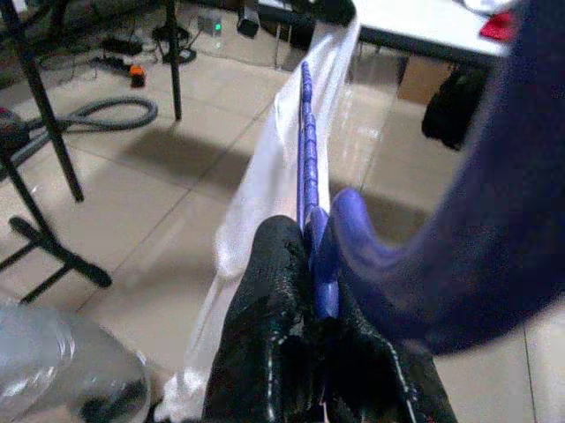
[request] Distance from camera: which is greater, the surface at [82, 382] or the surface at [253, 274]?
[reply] the surface at [82, 382]
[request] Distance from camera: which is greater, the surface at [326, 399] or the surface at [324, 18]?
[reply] the surface at [324, 18]
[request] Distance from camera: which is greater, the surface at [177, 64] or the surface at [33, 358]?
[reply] the surface at [177, 64]
